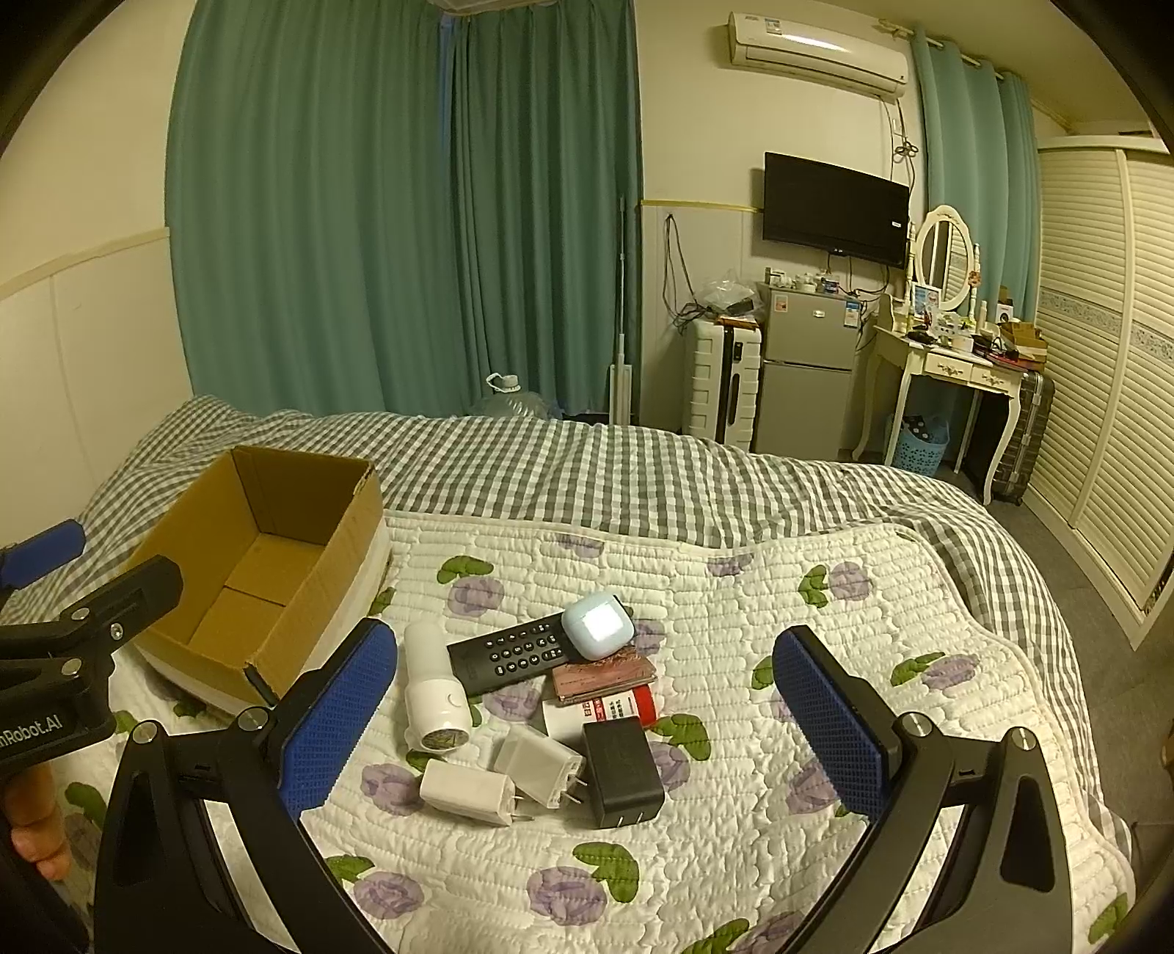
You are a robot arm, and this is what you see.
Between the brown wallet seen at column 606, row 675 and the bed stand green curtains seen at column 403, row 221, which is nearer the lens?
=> the brown wallet
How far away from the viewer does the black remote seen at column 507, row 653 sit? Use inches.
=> approximately 12.7 inches
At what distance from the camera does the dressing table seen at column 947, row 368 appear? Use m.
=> approximately 1.368 meters
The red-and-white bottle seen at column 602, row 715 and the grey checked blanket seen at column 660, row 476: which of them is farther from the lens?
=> the grey checked blanket
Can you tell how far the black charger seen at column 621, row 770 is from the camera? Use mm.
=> approximately 230 millimeters
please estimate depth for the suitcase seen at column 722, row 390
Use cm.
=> approximately 172.4 centimeters
